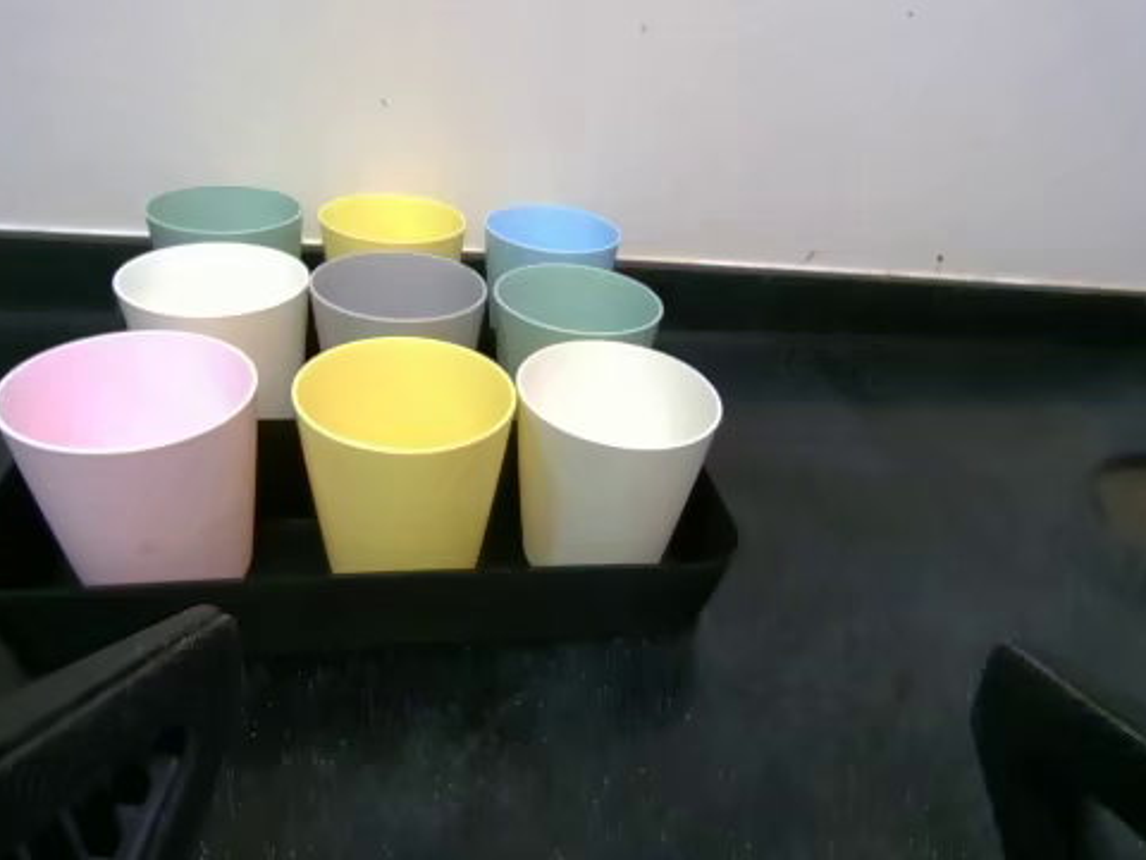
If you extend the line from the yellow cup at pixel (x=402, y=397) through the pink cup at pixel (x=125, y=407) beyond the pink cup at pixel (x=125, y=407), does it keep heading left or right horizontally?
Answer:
left
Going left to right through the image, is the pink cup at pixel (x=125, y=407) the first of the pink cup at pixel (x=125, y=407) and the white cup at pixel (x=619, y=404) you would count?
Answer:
yes
